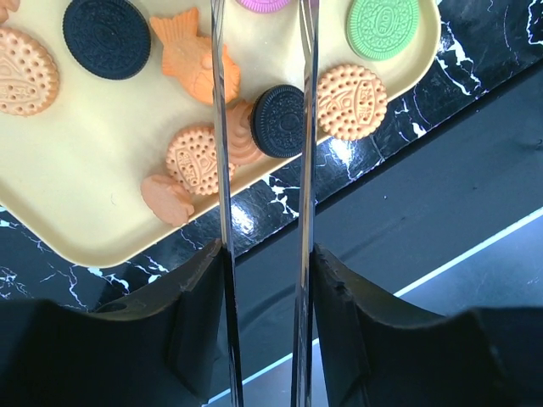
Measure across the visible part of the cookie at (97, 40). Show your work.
Real size ≈ 4.7 cm
Opposite edges: (64, 40), (150, 40)
Apparent size = 150 - 64 = 86 px
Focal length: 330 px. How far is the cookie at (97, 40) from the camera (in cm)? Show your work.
Depth = focal length × real size / apparent size = 330 × 4.7 / 86 = 18.0 cm
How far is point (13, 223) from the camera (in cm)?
24.4
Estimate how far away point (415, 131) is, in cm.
25.0
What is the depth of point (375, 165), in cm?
25.9
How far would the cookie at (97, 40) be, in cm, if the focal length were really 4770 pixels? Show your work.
Depth = focal length × real size / apparent size = 4770 × 4.7 / 86 = 260.7 cm
